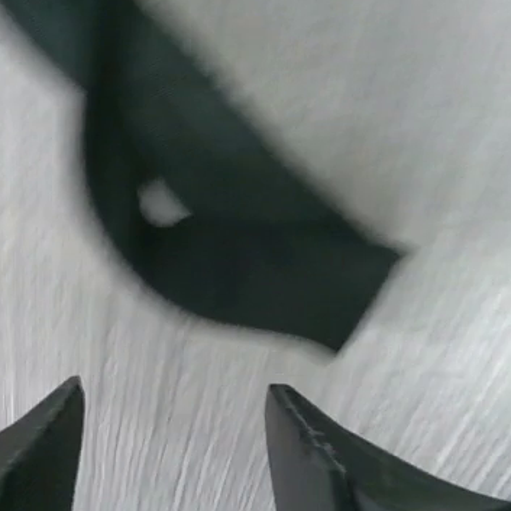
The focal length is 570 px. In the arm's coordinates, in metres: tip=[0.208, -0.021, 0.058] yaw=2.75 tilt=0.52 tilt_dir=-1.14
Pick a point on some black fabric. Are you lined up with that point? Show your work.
Black fabric: at (264, 258)
Going straight down, the gripper lands at: (231, 314)
Error right in the picture ≈ 0.009 m
Error up in the picture ≈ 0.022 m
Picture right, in the arm's axes = (cos(yaw), sin(yaw)) = (cos(2.75), sin(2.75)) = (-0.924, 0.382)
Picture up, in the arm's axes = (-sin(yaw), cos(yaw)) = (-0.382, -0.924)
Move = error right × picture right + error up × picture up = 0.009 × (-0.924, 0.382) + 0.022 × (-0.382, -0.924) = (-0.017, -0.017) m
Target = tip + move = (0.208, -0.021) + (-0.017, -0.017) = (0.191, -0.038) m
Distance to move = √((-0.017)² + (-0.017)²) = 0.024 m
Lined up (within 0.02 m)? 0.024 ≥ 0.02, so no
